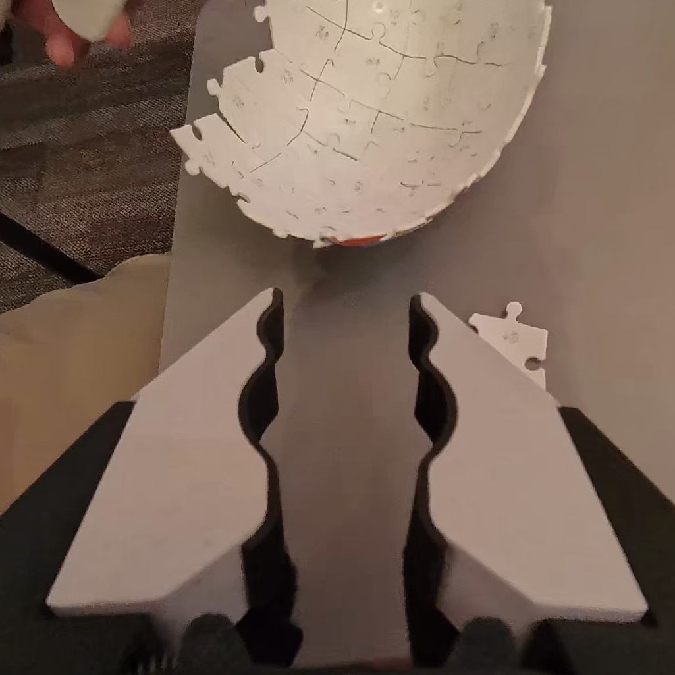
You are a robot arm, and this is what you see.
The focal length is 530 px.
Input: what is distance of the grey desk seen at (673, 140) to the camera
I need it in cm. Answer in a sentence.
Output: In this image, the depth of the grey desk seen at (673, 140) is roughly 20.7 cm.
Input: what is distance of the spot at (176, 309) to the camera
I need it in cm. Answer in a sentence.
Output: In this image, the depth of the spot at (176, 309) is roughly 23.9 cm.
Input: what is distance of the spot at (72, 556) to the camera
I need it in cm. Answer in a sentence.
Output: In this image, the depth of the spot at (72, 556) is roughly 6.7 cm.
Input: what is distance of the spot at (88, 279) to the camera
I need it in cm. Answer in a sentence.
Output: In this image, the depth of the spot at (88, 279) is roughly 74.7 cm.
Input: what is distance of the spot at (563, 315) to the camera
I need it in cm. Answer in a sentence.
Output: In this image, the depth of the spot at (563, 315) is roughly 19.6 cm.
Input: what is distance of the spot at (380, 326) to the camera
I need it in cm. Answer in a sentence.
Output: In this image, the depth of the spot at (380, 326) is roughly 21.2 cm.
